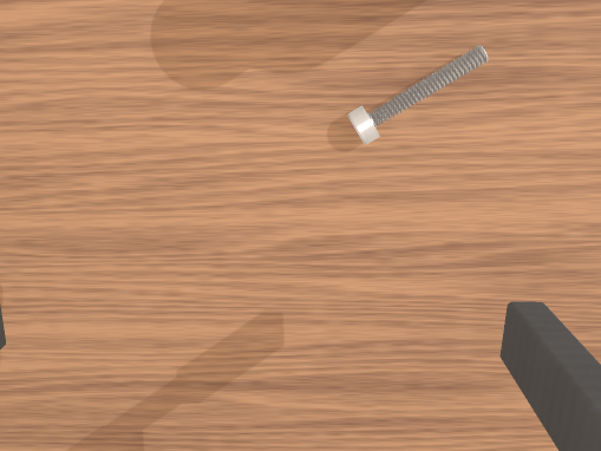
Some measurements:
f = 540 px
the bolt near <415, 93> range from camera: 166 mm
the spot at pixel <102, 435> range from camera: 215 mm
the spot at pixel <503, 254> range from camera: 188 mm
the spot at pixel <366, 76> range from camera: 174 mm
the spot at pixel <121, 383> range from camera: 208 mm
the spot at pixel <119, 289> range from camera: 197 mm
